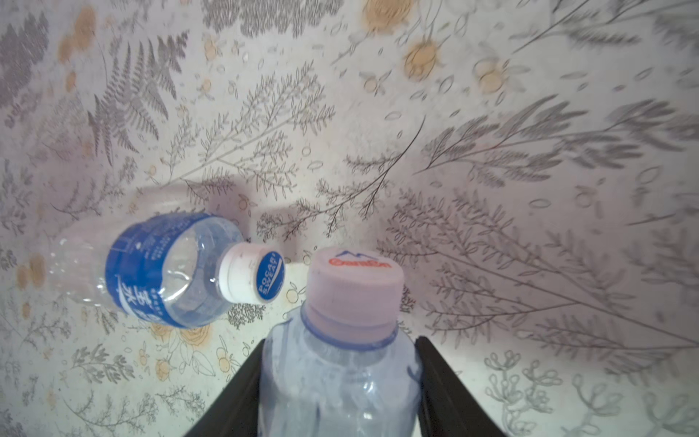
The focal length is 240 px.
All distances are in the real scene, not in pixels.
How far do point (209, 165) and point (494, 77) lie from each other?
0.655 feet

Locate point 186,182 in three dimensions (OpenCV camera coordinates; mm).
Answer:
(-133, -25, 205)

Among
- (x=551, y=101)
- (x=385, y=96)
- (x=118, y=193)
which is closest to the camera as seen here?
(x=551, y=101)

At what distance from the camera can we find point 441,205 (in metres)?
0.133

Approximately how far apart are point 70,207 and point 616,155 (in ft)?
1.491

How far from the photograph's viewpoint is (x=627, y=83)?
107 millimetres

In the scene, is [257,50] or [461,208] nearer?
[461,208]

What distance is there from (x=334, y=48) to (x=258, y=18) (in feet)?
0.231

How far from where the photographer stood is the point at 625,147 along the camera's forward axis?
4.21 inches

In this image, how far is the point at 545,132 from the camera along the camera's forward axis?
11.7cm

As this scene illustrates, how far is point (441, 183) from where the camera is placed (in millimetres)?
134

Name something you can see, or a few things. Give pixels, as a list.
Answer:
- pale cap [355, 302]

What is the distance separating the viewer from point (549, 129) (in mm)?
117

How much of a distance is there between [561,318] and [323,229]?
12.8 centimetres

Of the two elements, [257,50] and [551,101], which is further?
[257,50]

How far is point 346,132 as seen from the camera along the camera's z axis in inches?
6.06

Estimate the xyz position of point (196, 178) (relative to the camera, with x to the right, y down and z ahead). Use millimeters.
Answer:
(-122, -28, 201)

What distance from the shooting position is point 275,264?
139 mm
